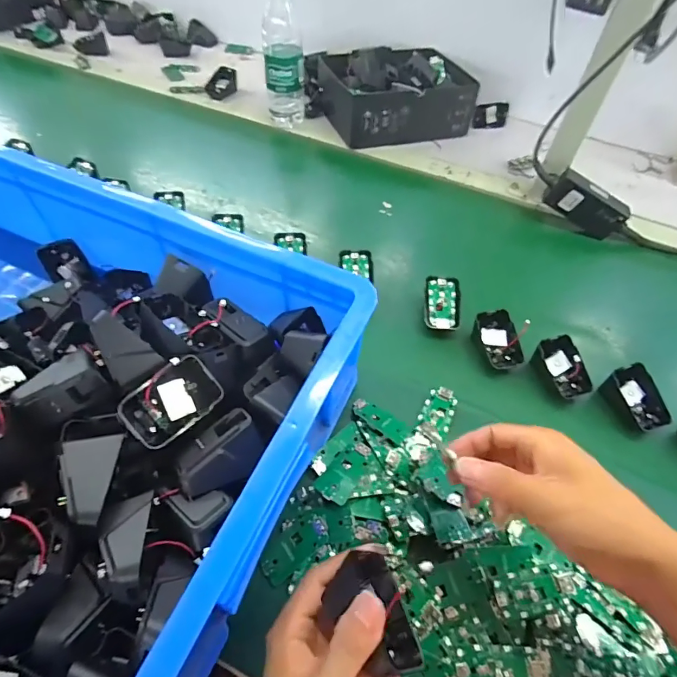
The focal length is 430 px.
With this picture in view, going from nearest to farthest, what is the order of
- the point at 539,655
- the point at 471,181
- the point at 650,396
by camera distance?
the point at 539,655
the point at 650,396
the point at 471,181

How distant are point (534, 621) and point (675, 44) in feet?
3.166

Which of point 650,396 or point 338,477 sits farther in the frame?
point 650,396

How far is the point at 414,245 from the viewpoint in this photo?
2.800ft

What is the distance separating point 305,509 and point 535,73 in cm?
85.7

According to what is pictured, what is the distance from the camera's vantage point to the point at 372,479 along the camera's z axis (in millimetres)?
398

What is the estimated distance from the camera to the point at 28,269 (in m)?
0.559

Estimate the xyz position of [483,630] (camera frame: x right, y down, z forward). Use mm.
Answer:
(114, 230, 341)

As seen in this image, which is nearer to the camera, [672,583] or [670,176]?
[672,583]

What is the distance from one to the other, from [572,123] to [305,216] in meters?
0.513

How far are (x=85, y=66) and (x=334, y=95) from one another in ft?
1.885

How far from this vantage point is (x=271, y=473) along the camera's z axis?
0.277 m

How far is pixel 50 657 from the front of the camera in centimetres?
25.0

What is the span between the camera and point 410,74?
773mm

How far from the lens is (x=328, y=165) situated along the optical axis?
85.8 cm

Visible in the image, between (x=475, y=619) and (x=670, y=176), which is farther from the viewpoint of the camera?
(x=670, y=176)

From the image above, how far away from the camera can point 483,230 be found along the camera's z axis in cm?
74.3

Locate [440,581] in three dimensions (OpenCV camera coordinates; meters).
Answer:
(0.084, 0.201, 0.357)

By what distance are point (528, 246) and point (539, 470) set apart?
54.6cm

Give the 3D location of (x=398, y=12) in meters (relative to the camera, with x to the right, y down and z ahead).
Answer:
(0.120, -0.648, 0.860)

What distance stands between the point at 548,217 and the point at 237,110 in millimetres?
610

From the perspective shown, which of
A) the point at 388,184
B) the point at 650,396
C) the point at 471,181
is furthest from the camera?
the point at 388,184

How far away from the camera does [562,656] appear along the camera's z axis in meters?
0.329
